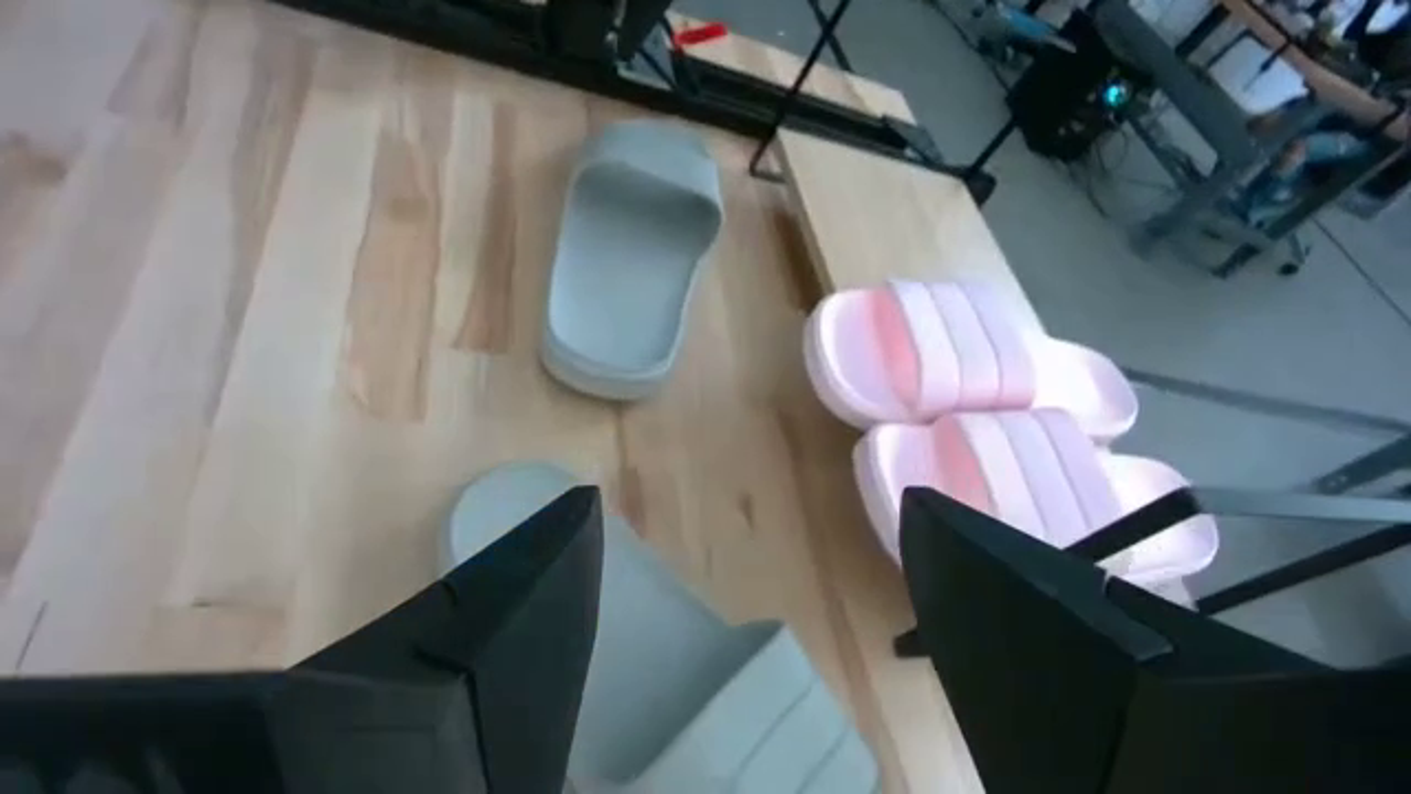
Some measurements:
the grey-green slide at [644, 217] width (real) (millimetres) = 89
the grey-green slide at [644, 217] camera distance (millimetres) = 474
line length the grey-green slide at [644, 217] to the pink slide at [918, 349] (millimetres) = 197
